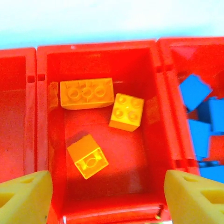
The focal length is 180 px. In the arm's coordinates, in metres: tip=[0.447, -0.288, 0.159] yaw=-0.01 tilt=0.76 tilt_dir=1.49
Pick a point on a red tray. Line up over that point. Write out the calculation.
Red tray: pixel (41, 117)
Spot straight below the gripper: (100, 174)
Error right in the picture ≈ -0.052 m
Error up in the picture ≈ 0.049 m
Picture right, in the arm's axes = (cos(yaw), sin(yaw)) = (cos(-0.01), sin(-0.01)) = (1.000, -0.010)
Picture up, in the arm's axes = (-sin(yaw), cos(yaw)) = (0.010, 1.000)
Move = error right × picture right + error up × picture up = -0.052 × (1.000, -0.010) + 0.049 × (0.010, 1.000) = (-0.052, 0.050) m
Target = tip + move = (0.447, -0.288) + (-0.052, 0.050) = (0.395, -0.238) m
Distance to move = √((-0.052)² + 0.050²) = 0.072 m
Lined up before the move (within 0.02 m)? 0.072 ≥ 0.02, so no
